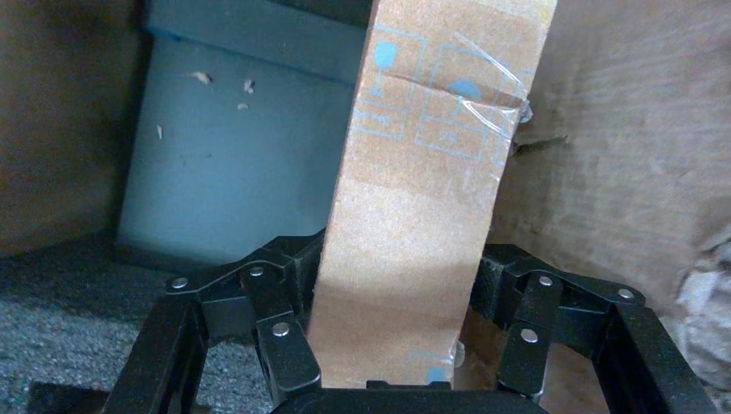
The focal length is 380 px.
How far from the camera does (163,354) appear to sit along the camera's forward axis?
81mm

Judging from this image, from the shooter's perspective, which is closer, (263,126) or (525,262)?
(525,262)

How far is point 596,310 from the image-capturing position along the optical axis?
10.3 centimetres

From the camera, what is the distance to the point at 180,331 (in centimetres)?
8.8

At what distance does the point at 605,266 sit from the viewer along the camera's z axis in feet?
0.411

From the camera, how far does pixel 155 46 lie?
285 millimetres

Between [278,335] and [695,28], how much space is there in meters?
0.143

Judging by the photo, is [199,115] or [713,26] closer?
[713,26]

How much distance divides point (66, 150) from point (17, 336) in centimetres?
13.3

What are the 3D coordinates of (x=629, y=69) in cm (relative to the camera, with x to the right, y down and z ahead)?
(8.9, -4.8, 12.7)

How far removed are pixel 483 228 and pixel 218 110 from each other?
9.79 inches

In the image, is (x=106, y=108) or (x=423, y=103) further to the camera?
(x=106, y=108)

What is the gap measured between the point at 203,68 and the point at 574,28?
0.255 m

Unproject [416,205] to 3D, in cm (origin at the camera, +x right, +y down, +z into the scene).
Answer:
(1.6, -0.2, 12.1)

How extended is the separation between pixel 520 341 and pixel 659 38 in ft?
0.354

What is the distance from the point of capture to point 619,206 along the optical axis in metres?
0.124

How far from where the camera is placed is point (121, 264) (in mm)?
293

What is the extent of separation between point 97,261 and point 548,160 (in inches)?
12.38

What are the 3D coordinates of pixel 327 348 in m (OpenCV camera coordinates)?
(-0.014, 0.046, 0.126)

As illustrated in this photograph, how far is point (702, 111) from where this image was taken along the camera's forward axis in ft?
0.341

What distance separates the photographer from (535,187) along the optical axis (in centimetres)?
16.3
